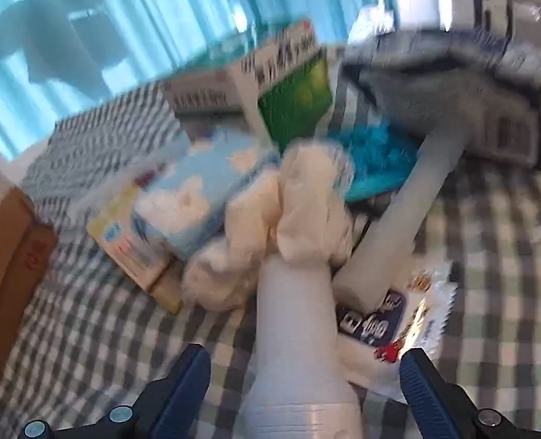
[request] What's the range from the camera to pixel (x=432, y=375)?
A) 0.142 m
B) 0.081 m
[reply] B
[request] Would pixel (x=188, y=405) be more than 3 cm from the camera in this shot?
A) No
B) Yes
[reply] B
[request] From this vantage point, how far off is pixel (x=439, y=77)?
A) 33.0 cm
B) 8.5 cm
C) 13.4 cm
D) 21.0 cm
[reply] C
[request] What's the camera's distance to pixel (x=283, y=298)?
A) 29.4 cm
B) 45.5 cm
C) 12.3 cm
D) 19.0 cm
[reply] C
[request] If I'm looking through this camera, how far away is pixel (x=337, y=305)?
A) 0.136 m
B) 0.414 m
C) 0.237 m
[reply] A
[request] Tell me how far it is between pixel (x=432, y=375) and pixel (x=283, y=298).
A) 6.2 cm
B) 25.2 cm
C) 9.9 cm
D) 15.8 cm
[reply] A
